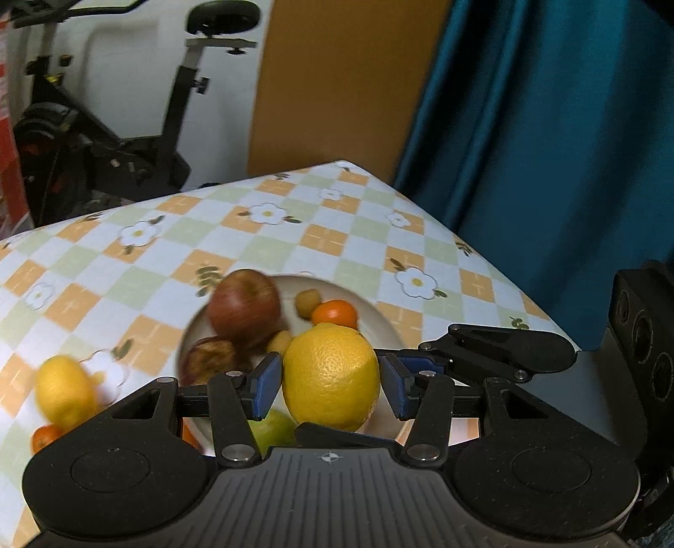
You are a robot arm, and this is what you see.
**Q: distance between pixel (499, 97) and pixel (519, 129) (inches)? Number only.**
3.2

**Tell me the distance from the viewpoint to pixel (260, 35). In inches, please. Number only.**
31.9

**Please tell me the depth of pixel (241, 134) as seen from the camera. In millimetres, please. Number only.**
1089

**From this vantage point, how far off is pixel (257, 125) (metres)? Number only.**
0.541

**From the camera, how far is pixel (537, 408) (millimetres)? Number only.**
67

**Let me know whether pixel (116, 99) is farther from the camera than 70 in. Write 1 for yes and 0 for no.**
0

